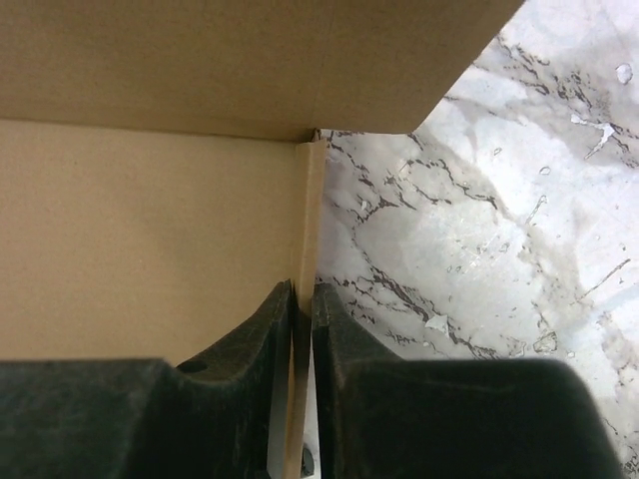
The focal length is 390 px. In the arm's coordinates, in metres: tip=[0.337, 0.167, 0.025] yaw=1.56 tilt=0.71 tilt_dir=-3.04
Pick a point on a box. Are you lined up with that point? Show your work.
Box: at (163, 160)
Going straight down, the gripper lands at: (305, 285)
Error right in the image ≈ -0.052 m
Error up in the image ≈ 0.048 m
Image right, in the arm's axes = (cos(yaw), sin(yaw)) = (cos(1.56), sin(1.56)) = (0.011, 1.000)
Image up, in the arm's axes = (-sin(yaw), cos(yaw)) = (-1.000, 0.011)
Move = error right * image right + error up * image up = -0.052 * (0.011, 1.000) + 0.048 * (-1.000, 0.011) = (-0.049, -0.051) m
New position = tip + move = (0.337, 0.167) + (-0.049, -0.051) = (0.288, 0.116) m
Distance to move = sqrt((-0.049)^2 + (-0.051)^2) = 0.071 m
Lined up (within 0.02 m)? 0.071 >= 0.02, so no
